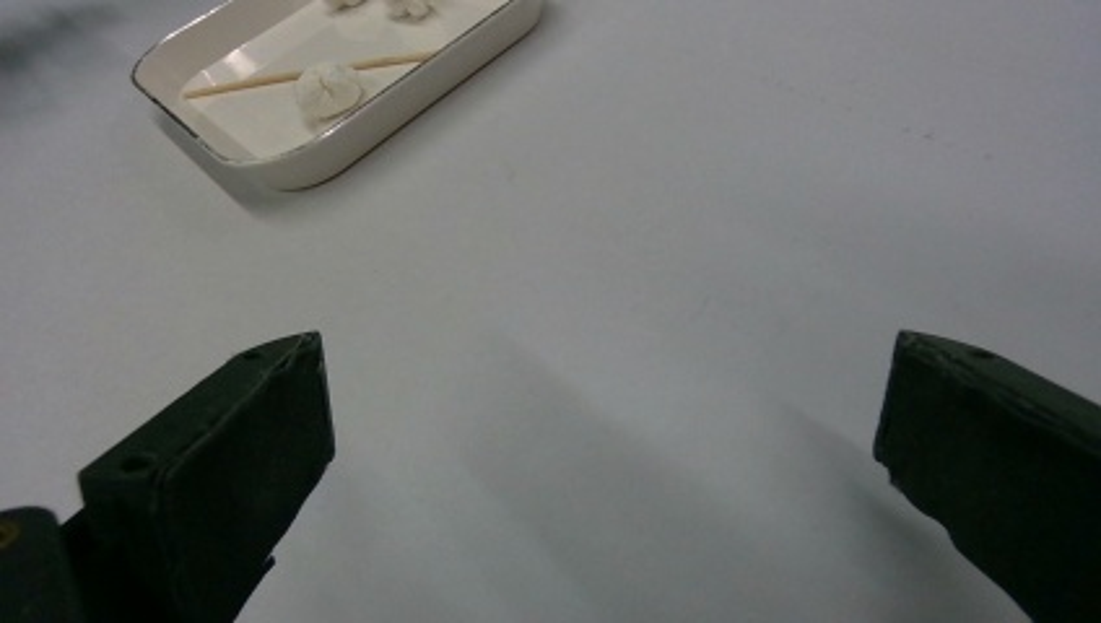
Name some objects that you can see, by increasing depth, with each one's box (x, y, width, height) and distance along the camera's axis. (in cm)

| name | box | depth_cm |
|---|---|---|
| white ball | [296, 62, 68, 57] | 20.8 |
| white tray | [132, 0, 411, 189] | 22.4 |

